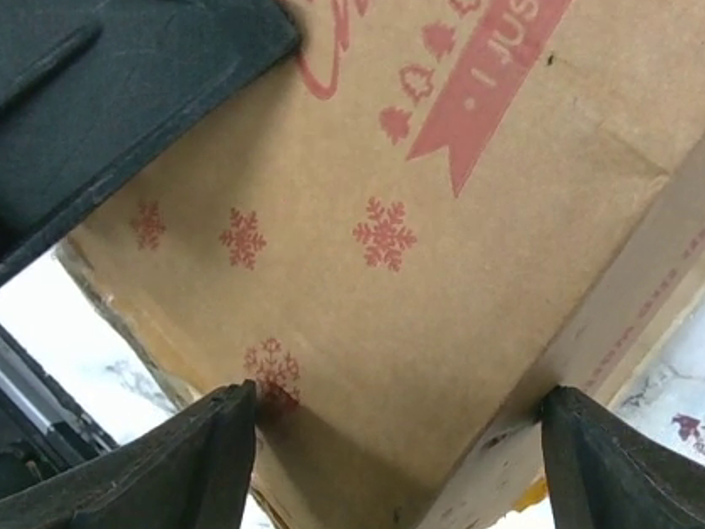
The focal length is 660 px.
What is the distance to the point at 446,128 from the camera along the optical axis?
4.61 inches

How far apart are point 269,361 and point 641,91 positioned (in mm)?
96

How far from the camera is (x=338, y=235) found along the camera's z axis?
136 millimetres

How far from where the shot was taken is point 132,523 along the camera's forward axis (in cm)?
8.9

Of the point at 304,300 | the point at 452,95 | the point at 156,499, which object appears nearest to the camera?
the point at 156,499

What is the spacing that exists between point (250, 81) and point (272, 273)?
0.04 m

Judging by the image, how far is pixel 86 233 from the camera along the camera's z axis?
19.4 centimetres

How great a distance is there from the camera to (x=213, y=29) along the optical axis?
13.3 cm

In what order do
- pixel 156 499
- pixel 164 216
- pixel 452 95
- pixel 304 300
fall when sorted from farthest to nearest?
pixel 164 216 > pixel 304 300 > pixel 452 95 > pixel 156 499

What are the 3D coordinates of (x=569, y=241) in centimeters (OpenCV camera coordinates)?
(3.5, -0.4, 10.4)

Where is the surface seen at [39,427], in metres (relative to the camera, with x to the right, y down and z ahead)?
(-0.202, 0.106, 0.442)

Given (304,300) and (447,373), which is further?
(304,300)

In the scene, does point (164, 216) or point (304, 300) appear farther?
point (164, 216)

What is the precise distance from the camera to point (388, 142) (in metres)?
0.13

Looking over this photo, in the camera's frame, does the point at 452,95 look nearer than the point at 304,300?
Yes

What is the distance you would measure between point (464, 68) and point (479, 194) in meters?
0.02

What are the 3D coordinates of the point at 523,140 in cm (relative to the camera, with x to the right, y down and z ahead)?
(2.8, -2.0, 10.8)

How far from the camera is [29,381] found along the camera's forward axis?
17.48 inches

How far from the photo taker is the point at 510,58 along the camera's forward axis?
108mm

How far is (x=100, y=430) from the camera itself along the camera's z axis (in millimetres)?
410

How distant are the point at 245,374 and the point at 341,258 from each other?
0.04m

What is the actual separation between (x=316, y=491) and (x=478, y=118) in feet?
0.29

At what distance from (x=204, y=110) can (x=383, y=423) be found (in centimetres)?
7.1
